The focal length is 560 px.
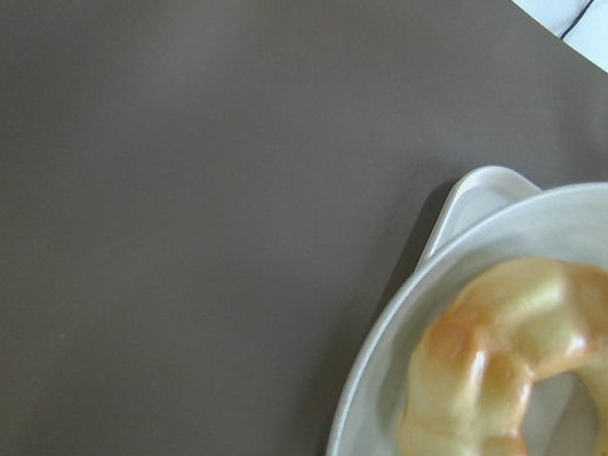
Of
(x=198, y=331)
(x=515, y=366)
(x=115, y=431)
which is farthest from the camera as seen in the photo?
(x=198, y=331)

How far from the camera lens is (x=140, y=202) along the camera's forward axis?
0.259 metres

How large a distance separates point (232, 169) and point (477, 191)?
5.54 inches

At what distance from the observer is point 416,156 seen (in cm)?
31.3

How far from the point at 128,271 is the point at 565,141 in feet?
0.897

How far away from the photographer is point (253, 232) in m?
0.272

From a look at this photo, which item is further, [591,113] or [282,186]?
[591,113]

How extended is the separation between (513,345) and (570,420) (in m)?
0.045

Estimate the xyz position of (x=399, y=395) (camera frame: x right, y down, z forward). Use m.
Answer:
(0.031, 0.054, 0.182)

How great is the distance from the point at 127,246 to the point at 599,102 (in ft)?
1.034

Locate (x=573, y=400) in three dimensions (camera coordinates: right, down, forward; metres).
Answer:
(0.091, 0.058, 0.190)

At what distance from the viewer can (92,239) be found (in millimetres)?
248

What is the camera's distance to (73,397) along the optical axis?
0.751ft

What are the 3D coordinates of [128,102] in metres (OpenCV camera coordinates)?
(-0.086, -0.061, 0.270)

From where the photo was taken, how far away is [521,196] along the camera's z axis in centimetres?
32.8

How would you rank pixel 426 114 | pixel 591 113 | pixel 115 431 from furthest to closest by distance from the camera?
1. pixel 591 113
2. pixel 426 114
3. pixel 115 431

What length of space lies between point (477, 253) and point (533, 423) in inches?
2.29

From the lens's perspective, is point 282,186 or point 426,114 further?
point 426,114

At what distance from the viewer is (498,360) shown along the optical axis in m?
0.167

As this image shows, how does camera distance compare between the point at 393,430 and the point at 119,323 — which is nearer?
the point at 393,430

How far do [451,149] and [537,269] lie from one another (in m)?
0.153

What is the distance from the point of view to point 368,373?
17.8cm

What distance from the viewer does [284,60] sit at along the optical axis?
0.997 feet
